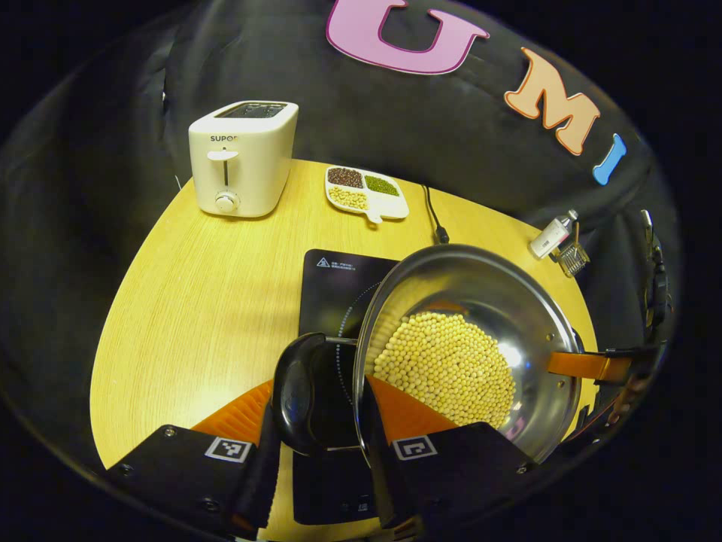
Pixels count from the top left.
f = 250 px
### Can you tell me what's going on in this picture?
A gripper with orange fingers holds the handle of a metal pot of round yellow beans over a wooden table, with a white toaster and a small divided dish nearby.

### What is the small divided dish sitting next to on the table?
The white toaster

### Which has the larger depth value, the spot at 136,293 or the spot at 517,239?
the spot at 517,239

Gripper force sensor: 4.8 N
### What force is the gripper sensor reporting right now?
The gripper force sensor reads 4.8 N.

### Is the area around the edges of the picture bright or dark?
Dark

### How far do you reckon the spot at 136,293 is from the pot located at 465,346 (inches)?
about 15.0 inches

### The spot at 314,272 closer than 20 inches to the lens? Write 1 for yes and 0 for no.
1

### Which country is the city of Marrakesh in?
Marrakesh is in Morocco.

